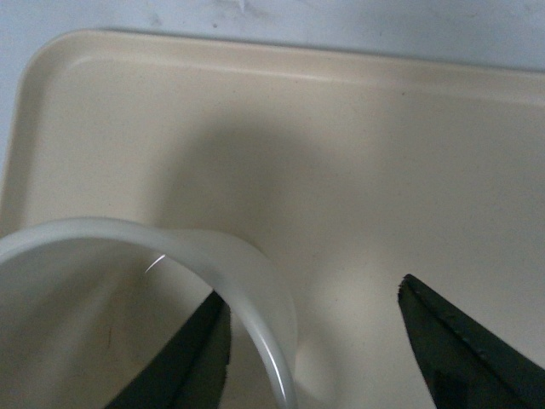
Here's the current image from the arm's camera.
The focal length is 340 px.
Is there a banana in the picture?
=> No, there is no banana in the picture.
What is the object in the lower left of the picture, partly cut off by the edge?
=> It is a white, round, open container that looks like a cup or bowl.
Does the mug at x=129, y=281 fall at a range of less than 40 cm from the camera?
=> Yep
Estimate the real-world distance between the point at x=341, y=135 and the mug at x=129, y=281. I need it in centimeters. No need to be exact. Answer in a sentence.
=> Between the point at x=341, y=135 and the mug at x=129, y=281, the distance is 12 cm.
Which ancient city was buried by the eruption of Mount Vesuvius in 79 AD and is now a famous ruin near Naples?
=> The city was Pompeii.
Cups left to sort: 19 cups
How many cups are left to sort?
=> There are 19 cups left to sort.
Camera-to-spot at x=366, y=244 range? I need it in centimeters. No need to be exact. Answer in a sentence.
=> The spot at x=366, y=244 sits 16 cm from the camera.
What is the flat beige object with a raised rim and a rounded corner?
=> It looks like a tray.
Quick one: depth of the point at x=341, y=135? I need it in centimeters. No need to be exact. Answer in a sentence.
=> As far as I can tell, the point at x=341, y=135 is 16 cm from the camera.
